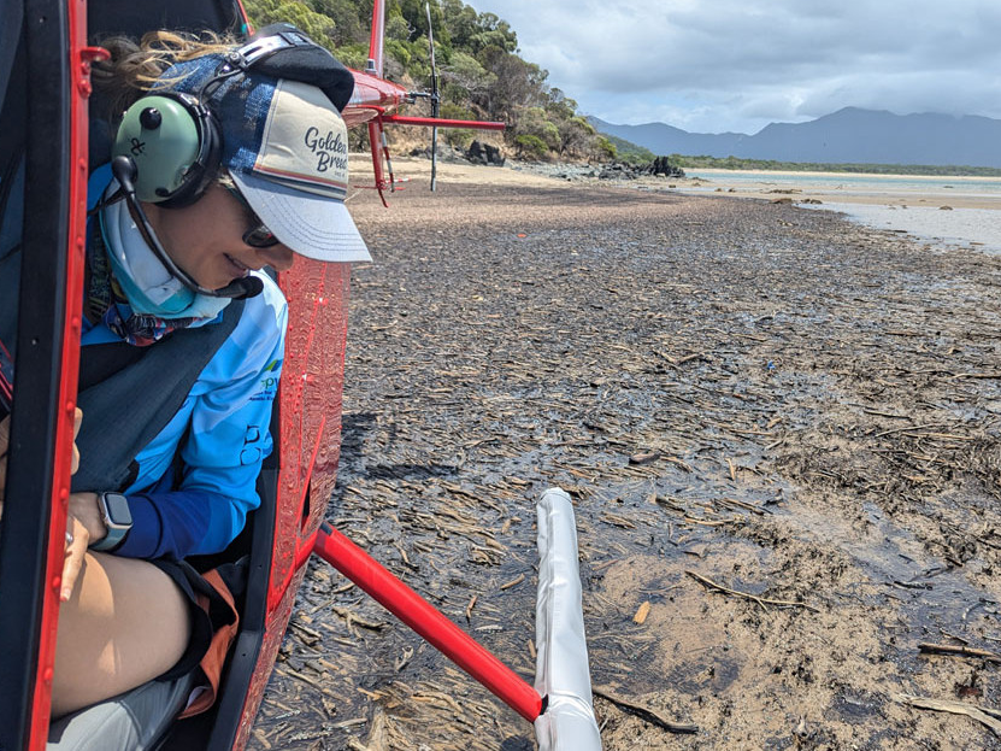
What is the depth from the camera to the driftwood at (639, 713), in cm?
240.2
